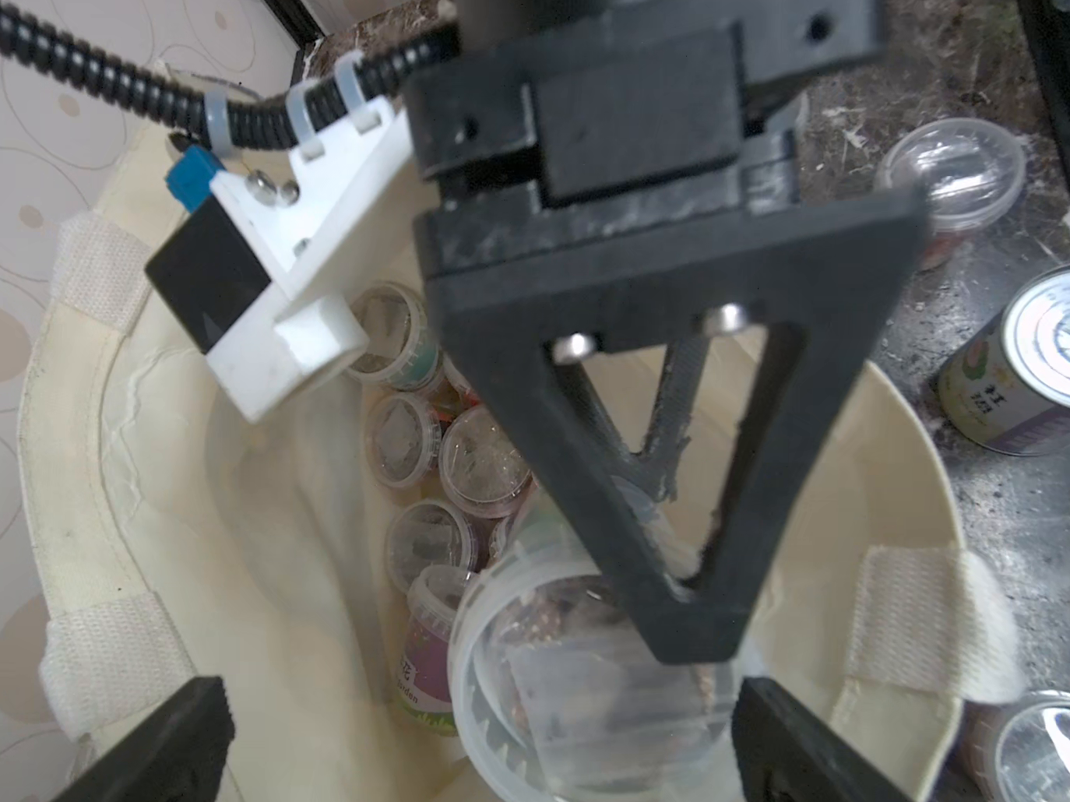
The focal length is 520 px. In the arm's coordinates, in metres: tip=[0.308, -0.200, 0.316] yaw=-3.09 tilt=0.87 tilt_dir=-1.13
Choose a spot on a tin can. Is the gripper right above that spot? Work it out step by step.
Tin can: pixel (1031, 365)
Where the gripper would land: (535, 677)
Gap right in the image ≈ 0.191 m
Gap up in the image ≈ 0.114 m
Image right, in the arm's axes = (cos(yaw), sin(yaw)) = (cos(-3.09), sin(-3.09)) = (-0.999, -0.052)
Image up, in the arm's axes = (-sin(yaw), cos(yaw)) = (0.052, -0.999)
Move = gap right * image right + gap up * image up = 0.191 * (-0.999, -0.052) + 0.114 * (0.052, -0.999) = (-0.185, -0.124) m
Target = tip + move = (0.308, -0.200) + (-0.185, -0.124) = (0.123, -0.324) m
Distance to move = sqrt((-0.185)^2 + (-0.124)^2) = 0.223 m
Lined up (within 0.02 m)? 0.223 >= 0.02, so no
